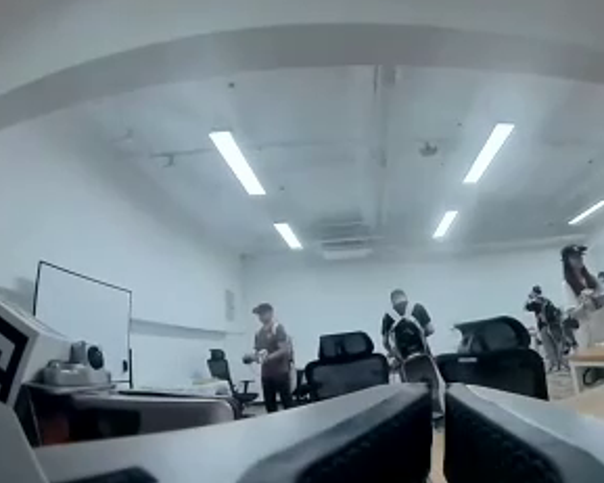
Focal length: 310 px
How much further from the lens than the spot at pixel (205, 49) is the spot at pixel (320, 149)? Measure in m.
Approximately 2.85 m.
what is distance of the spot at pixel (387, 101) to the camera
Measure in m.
Approximately 3.16 m.
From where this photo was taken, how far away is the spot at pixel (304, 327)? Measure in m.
Approximately 6.27 m.
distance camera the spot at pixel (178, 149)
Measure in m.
Approximately 4.19 m.
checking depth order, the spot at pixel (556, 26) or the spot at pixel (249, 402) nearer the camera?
The spot at pixel (556, 26).
